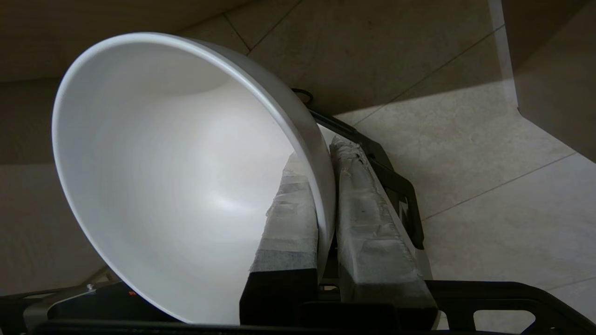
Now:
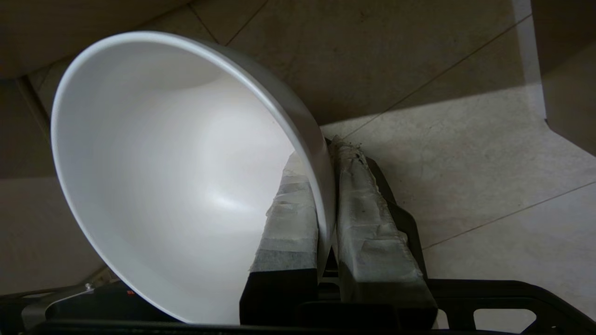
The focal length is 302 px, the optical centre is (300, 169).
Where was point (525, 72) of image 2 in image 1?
[501, 69]
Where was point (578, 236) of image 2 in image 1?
[547, 205]
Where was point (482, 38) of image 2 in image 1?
[467, 42]
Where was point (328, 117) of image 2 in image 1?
[340, 108]
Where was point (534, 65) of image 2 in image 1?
[508, 64]
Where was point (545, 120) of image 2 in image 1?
[517, 108]
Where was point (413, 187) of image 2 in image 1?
[412, 167]
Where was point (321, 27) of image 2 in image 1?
[335, 32]
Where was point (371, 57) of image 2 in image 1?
[377, 58]
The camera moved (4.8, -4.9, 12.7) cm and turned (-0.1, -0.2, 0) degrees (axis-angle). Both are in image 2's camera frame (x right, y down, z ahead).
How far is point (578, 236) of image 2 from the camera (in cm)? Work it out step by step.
In image 1: (547, 205)
Lens distortion: small
With the camera's turn undone = (547, 205) rotated by (0.1, 0.2, 0) degrees = (549, 205)
Shift in y = 205 − 236 = -31 px
Pixels from centre = 205 − 169 = 36 px
Depth = (focal length × move down − pixels from centre × move ahead) / shift = (302 × (-4.9) − 36 × 12.7) / (-31) = (-1479.8 − 457.2) / (-31) = -1937 / (-31) = 62.5 cm
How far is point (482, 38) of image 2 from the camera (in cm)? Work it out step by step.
In image 1: (467, 42)
Lens distortion: small
With the camera's turn undone = (467, 42) rotated by (0.1, 0.2, 0) degrees = (469, 41)
Shift in x = 469 − 482 = -13 px
Pixels from centre = 469 − 300 = 169 px
Depth = (focal length × move right − pixels from centre × move ahead) / shift = (302 × 4.8 − 169 × 12.7) / (-13) = (1449.6 − 2146.3) / (-13) = -696.7 / (-13) = 53.6 cm
